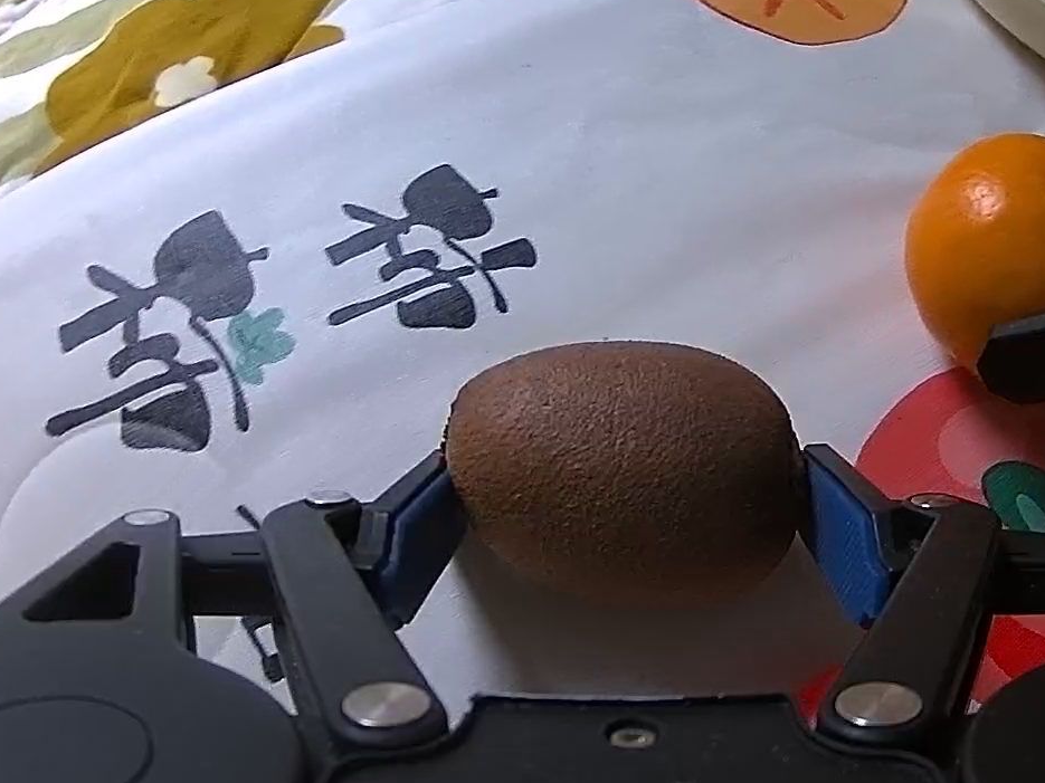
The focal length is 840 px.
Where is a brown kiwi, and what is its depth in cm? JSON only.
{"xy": [623, 471], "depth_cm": 12.6}
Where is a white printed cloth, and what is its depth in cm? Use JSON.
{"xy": [601, 126], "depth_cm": 23.1}
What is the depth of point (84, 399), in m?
0.169
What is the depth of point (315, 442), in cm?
16.9
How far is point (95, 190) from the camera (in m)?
0.210
